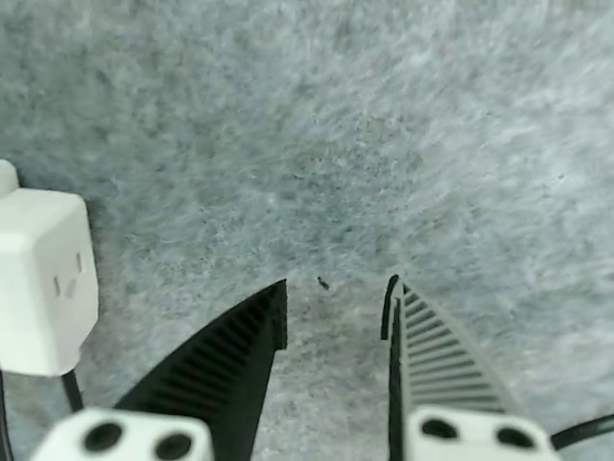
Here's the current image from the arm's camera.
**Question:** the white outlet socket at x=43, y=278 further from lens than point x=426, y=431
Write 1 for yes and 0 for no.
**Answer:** 1

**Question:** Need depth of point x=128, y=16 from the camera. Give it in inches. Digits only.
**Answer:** 4.2

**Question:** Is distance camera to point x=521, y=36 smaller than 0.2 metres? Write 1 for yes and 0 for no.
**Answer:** 1

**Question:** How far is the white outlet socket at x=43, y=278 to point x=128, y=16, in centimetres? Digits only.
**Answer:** 6.8

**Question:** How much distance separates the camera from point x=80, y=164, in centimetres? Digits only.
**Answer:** 12.3

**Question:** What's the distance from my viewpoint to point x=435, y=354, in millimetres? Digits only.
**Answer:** 96

